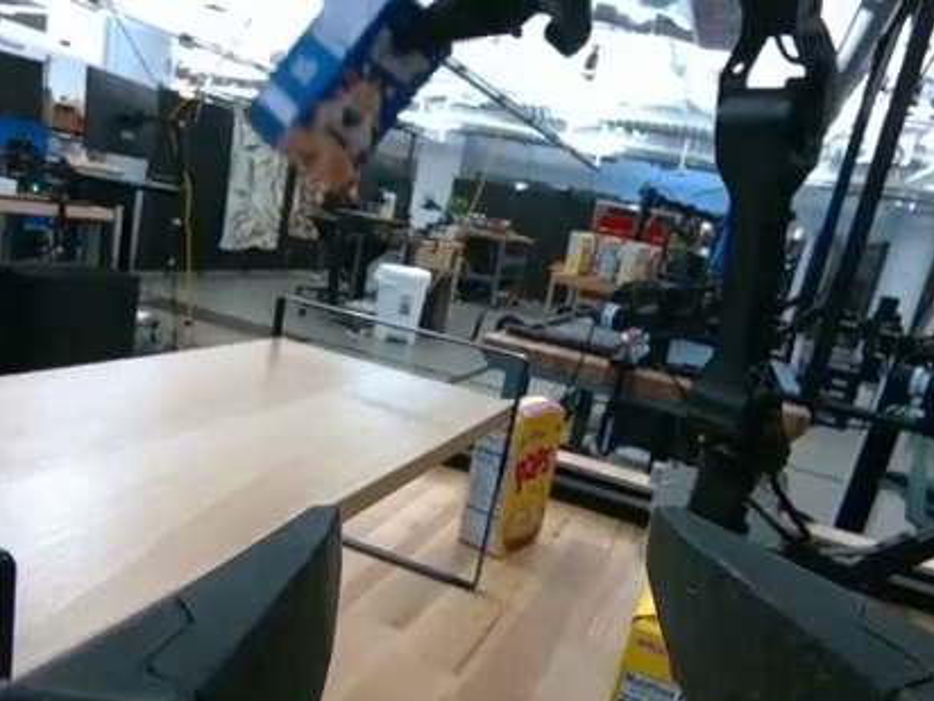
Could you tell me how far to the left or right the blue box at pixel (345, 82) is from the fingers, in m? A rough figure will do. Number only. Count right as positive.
-0.07
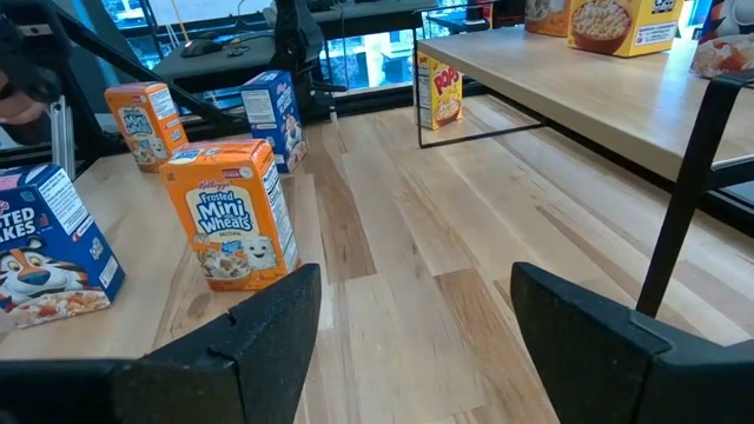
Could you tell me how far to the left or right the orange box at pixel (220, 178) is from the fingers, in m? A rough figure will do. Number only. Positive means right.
-0.13
